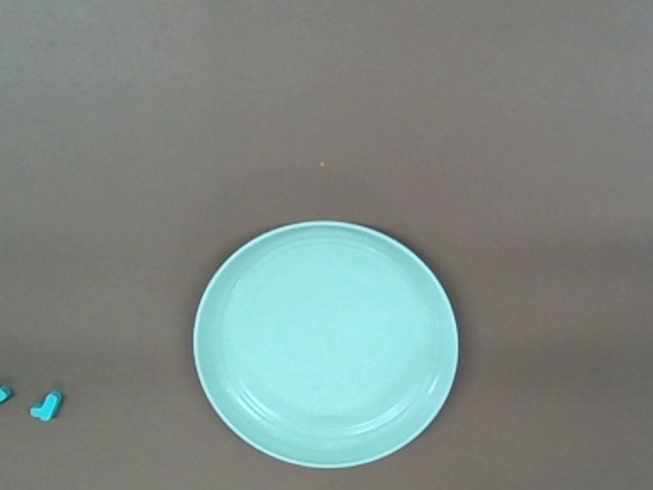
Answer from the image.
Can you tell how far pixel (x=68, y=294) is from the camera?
~20.7 inches
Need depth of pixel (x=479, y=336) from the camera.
~19.8 inches
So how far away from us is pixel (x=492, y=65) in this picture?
~18.2 inches
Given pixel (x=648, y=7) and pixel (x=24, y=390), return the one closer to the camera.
Pixel (x=648, y=7)
